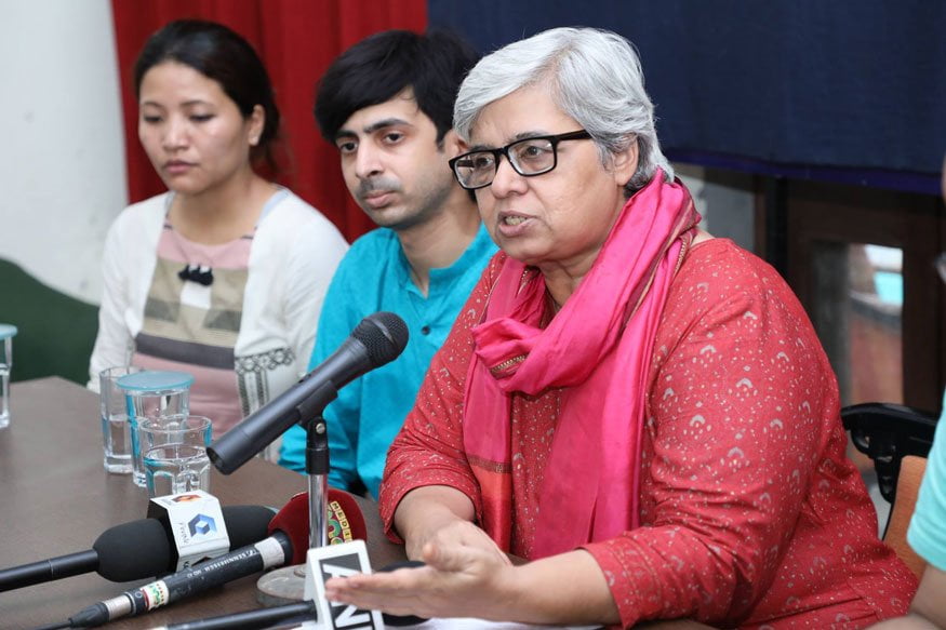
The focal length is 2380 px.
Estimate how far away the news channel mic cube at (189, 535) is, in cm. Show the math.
Opposite edges: (164, 496), (190, 567)
Actual size across the view ≈ 7.2 cm
Apparent size = √((190 − 164)² + (567 − 496)²) = 76 px
Distance = focal length × actual size / apparent size = 2380 × 7.2 / 76 = 225.5 cm
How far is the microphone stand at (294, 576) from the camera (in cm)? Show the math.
Opposite edges: (322, 416), (264, 604)
Actual size across the view ≈ 18.2 cm
Apparent size = √((322 − 264)² + (604 − 416)²) = 197 px
Distance = focal length × actual size / apparent size = 2380 × 18.2 / 197 = 219.9 cm
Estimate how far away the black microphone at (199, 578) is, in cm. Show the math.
Opposite edges: (68, 622), (308, 542)
Actual size across the view ≈ 23.8 cm
Apparent size = √((308 − 68)² + (622 − 542)²) = 253 px
Distance = focal length × actual size / apparent size = 2380 × 23.8 / 253 = 223.9 cm
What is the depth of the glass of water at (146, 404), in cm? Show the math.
Opposite edges: (125, 374), (145, 486)
Actual size across the view ≈ 12.4 cm
Apparent size = √((145 − 125)² + (486 − 374)²) = 114 px
Distance = focal length × actual size / apparent size = 2380 × 12.4 / 114 = 258.9 cm
